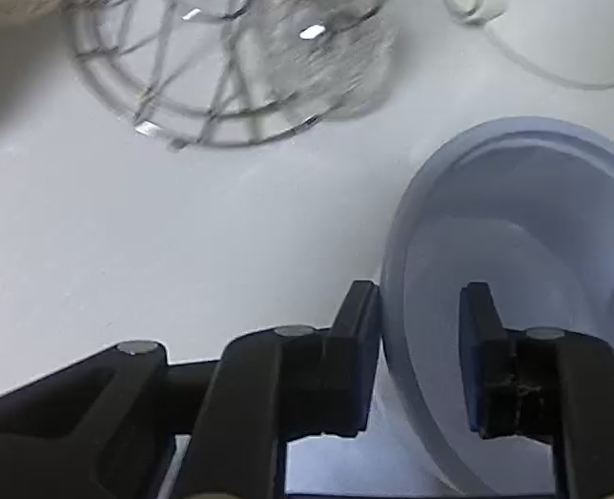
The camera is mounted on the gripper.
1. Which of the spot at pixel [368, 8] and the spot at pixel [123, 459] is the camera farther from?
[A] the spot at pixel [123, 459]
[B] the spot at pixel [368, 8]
[B]
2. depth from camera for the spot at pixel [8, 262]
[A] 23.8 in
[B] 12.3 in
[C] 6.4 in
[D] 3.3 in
[B]
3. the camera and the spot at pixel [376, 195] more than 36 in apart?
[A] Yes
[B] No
[B]
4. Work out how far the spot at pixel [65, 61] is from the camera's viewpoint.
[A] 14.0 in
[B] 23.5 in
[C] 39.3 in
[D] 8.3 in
[A]
